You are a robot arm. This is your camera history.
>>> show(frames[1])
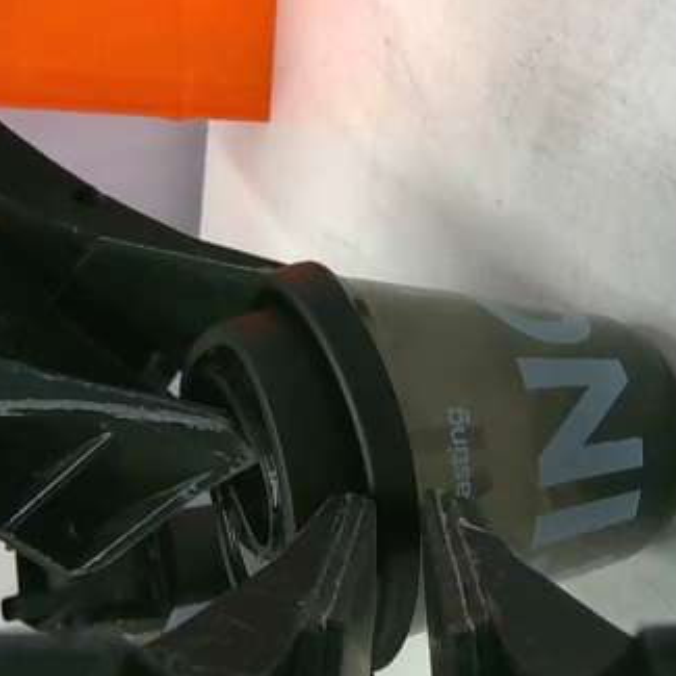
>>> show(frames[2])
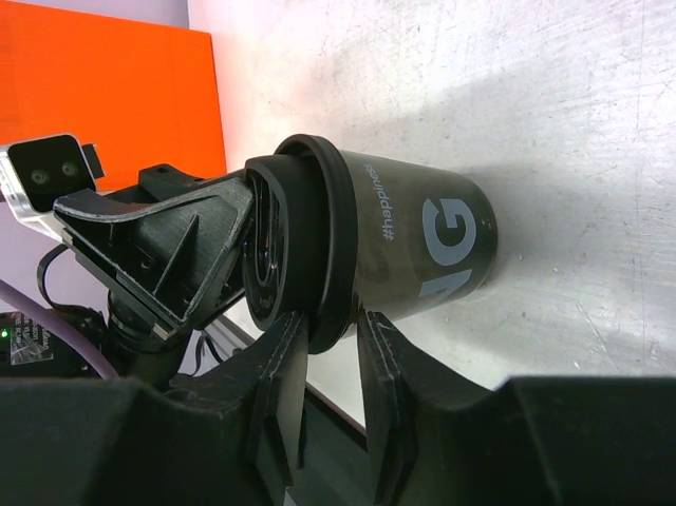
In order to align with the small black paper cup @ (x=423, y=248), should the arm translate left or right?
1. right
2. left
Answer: 1.
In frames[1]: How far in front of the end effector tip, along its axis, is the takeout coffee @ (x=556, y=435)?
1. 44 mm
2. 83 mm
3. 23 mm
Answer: 3.
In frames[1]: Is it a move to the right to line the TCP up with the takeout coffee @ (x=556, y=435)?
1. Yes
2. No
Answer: 1.
